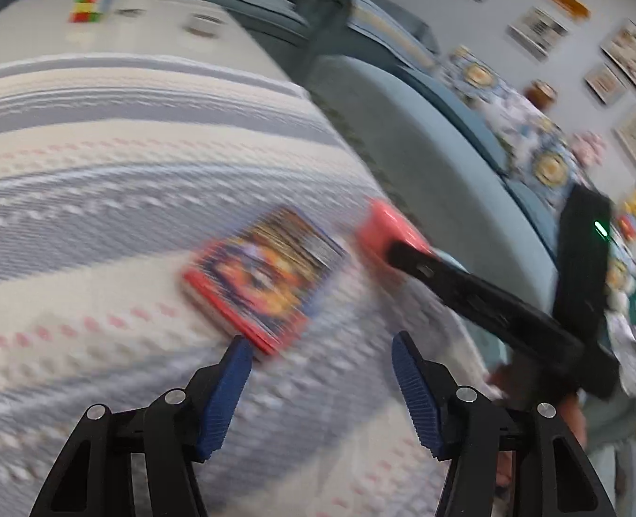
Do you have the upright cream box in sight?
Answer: no
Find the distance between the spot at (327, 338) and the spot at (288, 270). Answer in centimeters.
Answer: Somewhere around 4.6cm.
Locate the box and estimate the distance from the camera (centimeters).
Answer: (268, 272), 14.4cm
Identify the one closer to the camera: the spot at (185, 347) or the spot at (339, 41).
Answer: It looks like the spot at (185, 347) is nearer.
